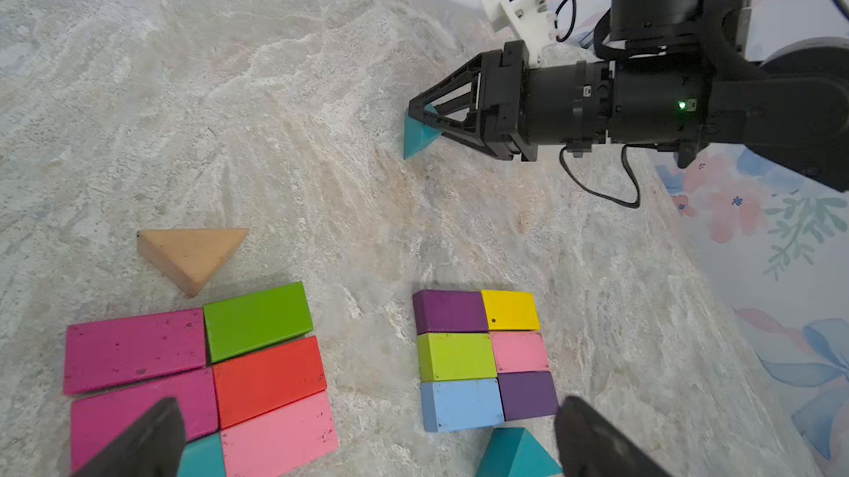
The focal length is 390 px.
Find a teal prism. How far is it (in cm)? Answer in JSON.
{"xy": [416, 142], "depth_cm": 35.8}
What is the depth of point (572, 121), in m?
0.280
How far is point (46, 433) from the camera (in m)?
0.177
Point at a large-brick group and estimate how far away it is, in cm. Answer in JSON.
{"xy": [138, 348], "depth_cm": 19.4}
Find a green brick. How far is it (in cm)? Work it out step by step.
Pixel: (257, 322)
Opposite edges: (206, 334), (309, 309)
Apparent span = sqrt((309 - 206)^2 + (334 - 309)^2) = 106 px
Real span: about 5.9 cm
Distance from the camera = focal length * real span / apparent span = 390 * 5.9 / 106 = 21.7 cm
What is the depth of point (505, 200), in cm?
40.7
